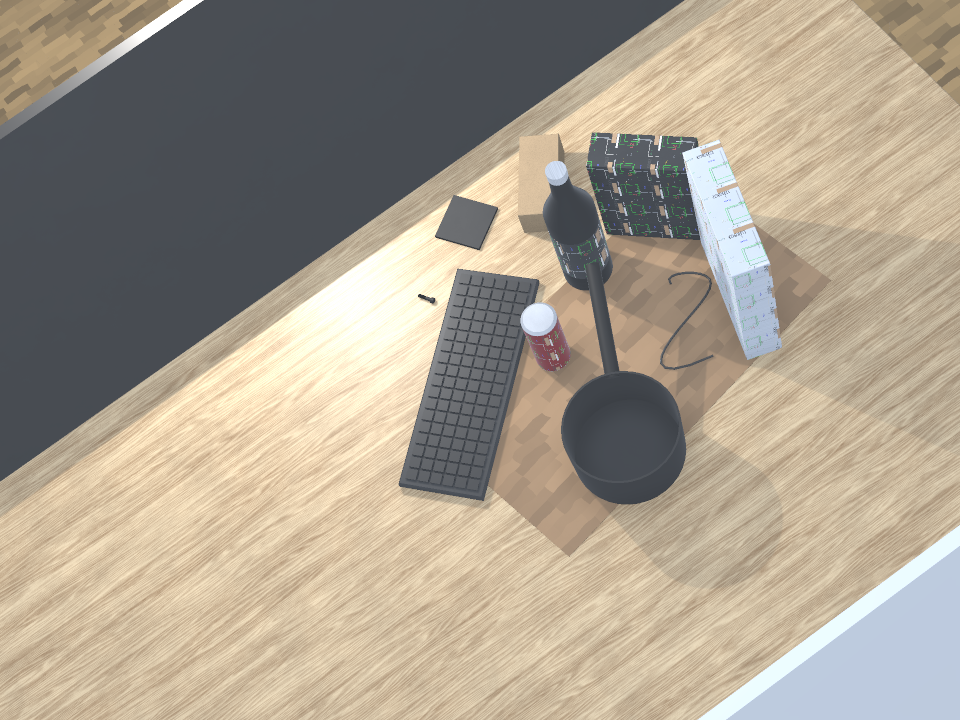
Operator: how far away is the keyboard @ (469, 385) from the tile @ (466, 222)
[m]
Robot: around 0.28m
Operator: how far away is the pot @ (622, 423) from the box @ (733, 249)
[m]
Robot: around 0.35m
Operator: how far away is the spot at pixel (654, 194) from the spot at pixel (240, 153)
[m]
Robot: around 0.67m
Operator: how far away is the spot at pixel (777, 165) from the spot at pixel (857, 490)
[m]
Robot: around 0.54m
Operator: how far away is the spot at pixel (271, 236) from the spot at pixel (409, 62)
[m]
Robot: around 0.38m
